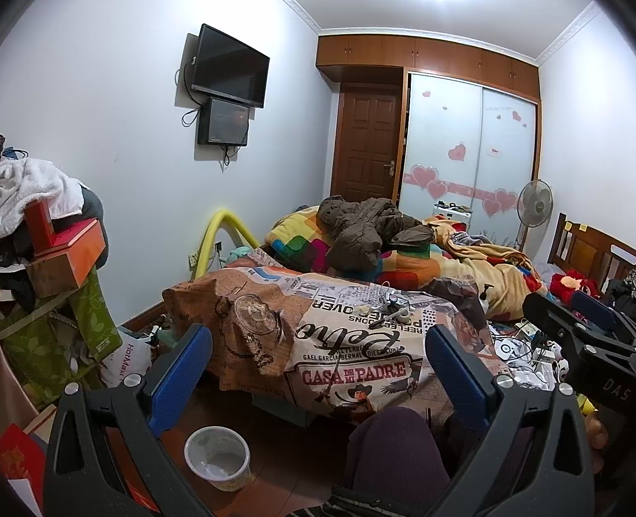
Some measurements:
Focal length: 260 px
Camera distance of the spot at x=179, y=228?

51.8 inches

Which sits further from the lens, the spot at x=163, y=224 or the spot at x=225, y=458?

the spot at x=163, y=224

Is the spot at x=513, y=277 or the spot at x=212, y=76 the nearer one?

the spot at x=513, y=277

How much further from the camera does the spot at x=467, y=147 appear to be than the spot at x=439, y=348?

76.8 inches

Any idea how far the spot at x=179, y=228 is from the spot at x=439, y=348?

59.2 inches

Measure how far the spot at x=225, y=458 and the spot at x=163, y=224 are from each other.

45.8 inches

